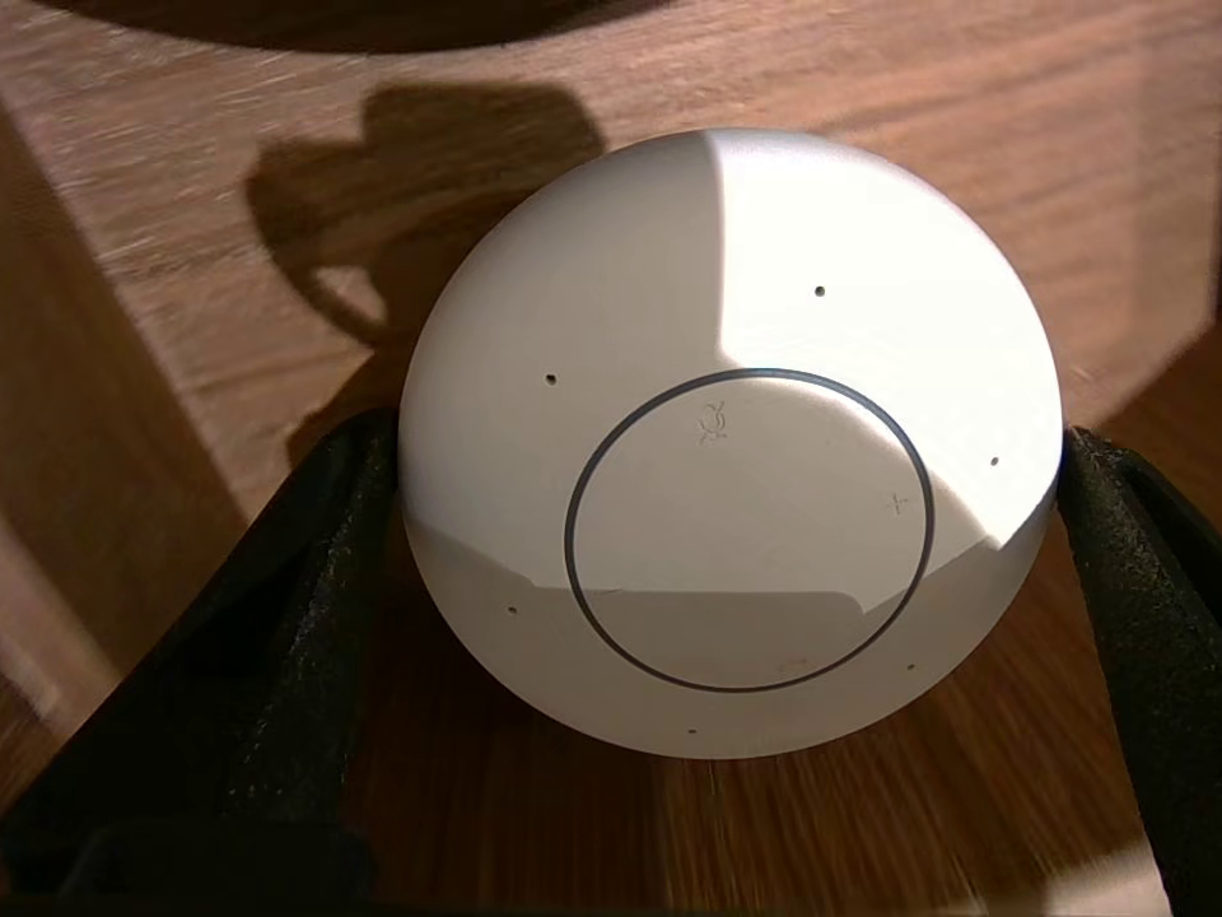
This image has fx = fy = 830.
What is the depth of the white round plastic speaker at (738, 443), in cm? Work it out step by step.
True span ≈ 9.4 cm
Edge pixels: (400, 443), (1059, 443)
Span in pixels = 1059 − 400 = 659 px
Depth = focal length × true span ÷ span in pixels = 830 × 9.4 ÷ 659 = 11.8 cm
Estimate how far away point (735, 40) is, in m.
0.152
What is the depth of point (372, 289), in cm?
16.2
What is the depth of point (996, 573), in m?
0.119
